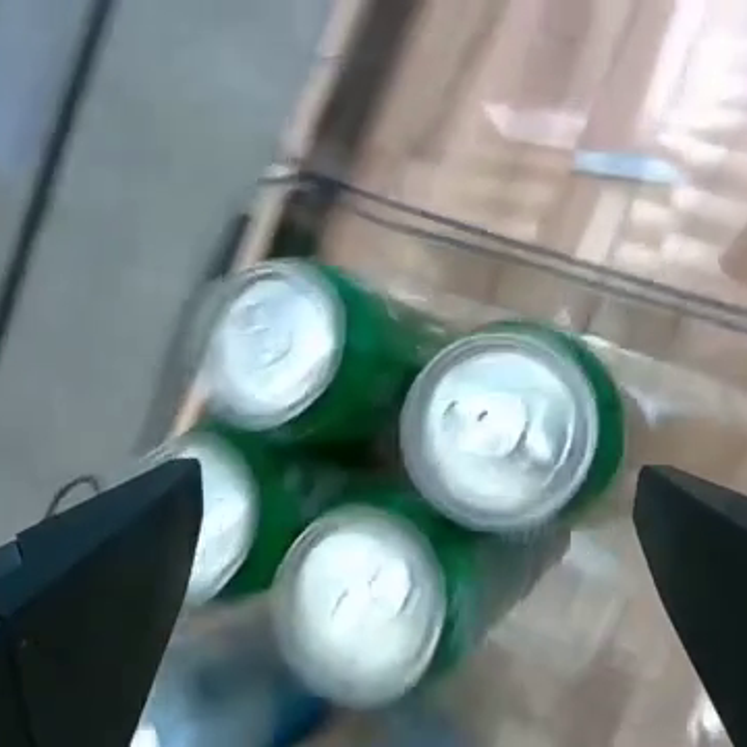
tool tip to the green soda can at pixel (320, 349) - 0.11m.
